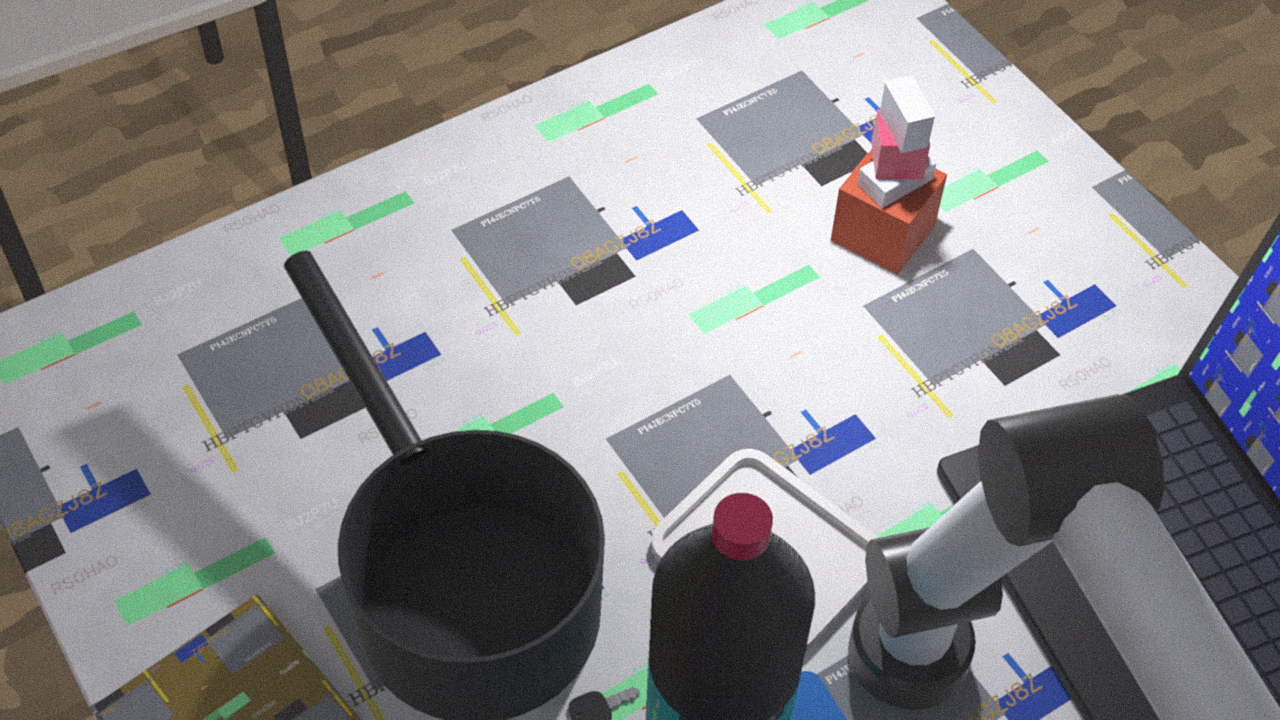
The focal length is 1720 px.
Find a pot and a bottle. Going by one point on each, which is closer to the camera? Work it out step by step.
Pot: at (462, 551), depth ≈ 119.4 cm
Bottle: at (729, 620), depth ≈ 88.2 cm
Comparison: 88.2 < 119.4
Answer: bottle
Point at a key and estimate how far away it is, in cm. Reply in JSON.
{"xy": [598, 704], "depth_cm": 112.9}
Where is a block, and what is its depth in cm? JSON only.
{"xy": [887, 224], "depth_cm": 131.6}
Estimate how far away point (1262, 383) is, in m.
1.202
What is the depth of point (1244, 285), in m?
1.199
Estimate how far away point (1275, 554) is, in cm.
119.3
